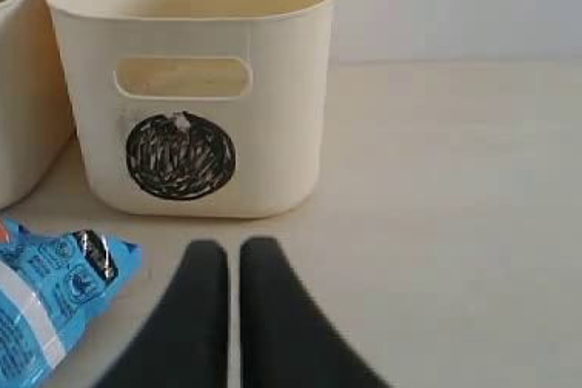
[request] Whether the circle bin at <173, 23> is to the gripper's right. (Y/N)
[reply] N
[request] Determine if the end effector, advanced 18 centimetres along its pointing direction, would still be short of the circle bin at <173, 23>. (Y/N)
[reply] Y
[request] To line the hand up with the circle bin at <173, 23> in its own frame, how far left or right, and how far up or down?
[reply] left by 3.1 centimetres, down by 3.9 centimetres
